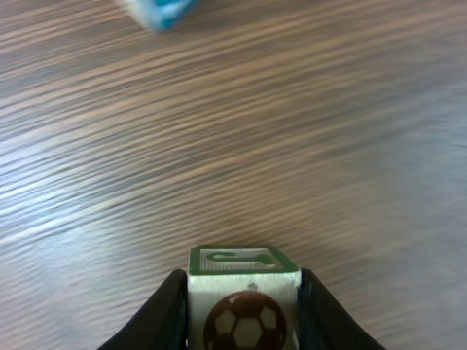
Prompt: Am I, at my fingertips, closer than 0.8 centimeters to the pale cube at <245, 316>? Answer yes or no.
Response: no

